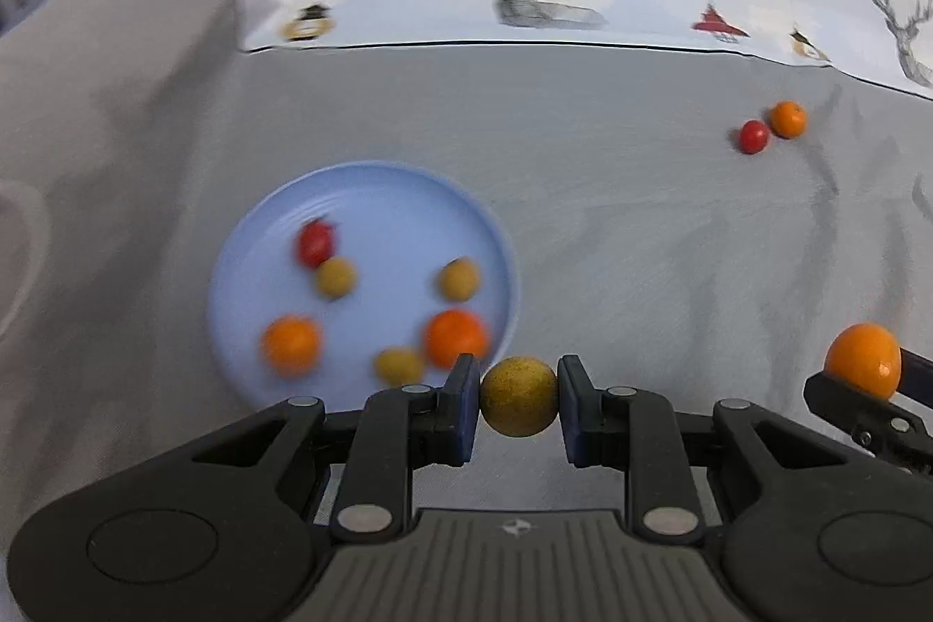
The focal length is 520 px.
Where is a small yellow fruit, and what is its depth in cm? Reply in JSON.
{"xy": [518, 396], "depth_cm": 12.9}
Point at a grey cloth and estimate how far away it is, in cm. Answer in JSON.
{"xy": [640, 250], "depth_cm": 38.0}
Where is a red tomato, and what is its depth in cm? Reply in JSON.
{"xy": [754, 136], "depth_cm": 44.2}
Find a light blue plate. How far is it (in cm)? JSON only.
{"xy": [368, 207], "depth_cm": 35.7}
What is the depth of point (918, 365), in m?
0.188
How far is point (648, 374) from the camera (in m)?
0.324
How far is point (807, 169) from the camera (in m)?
0.448
